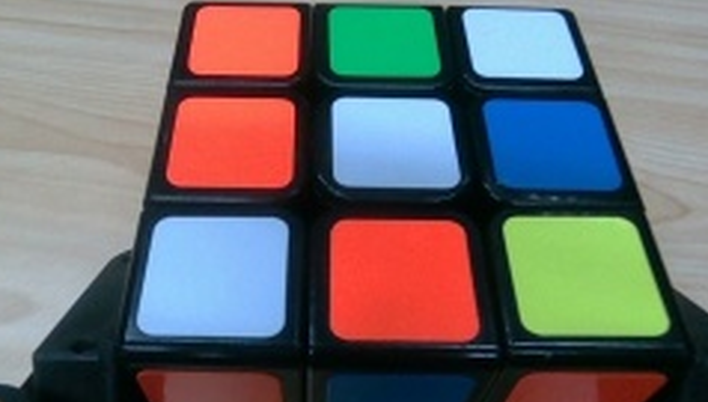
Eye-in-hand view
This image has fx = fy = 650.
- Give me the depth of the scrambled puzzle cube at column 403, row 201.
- Approximately 7.2 cm
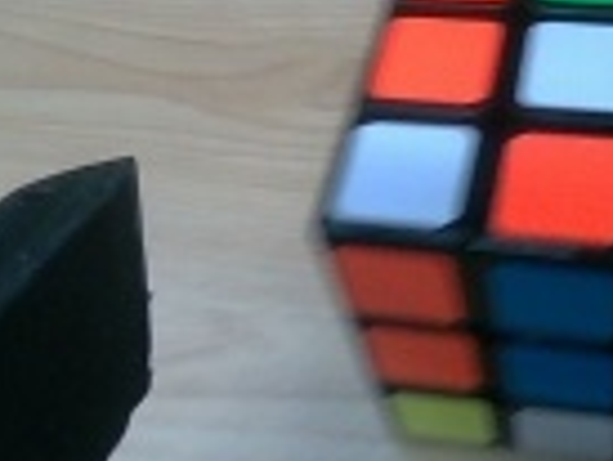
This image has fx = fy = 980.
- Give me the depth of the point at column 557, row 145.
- Approximately 11.0 cm
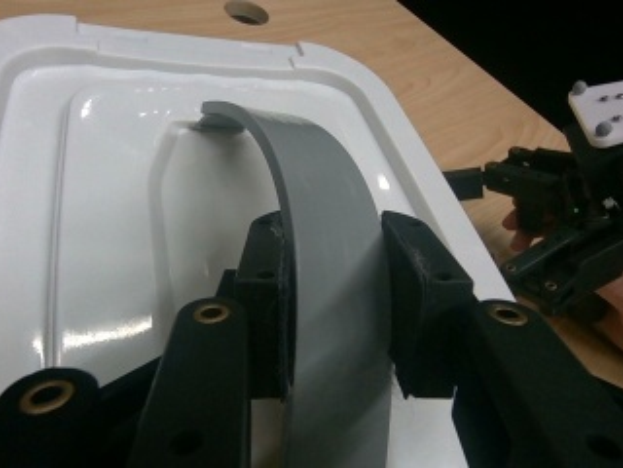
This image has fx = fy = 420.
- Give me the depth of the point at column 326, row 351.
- Approximately 7.8 cm
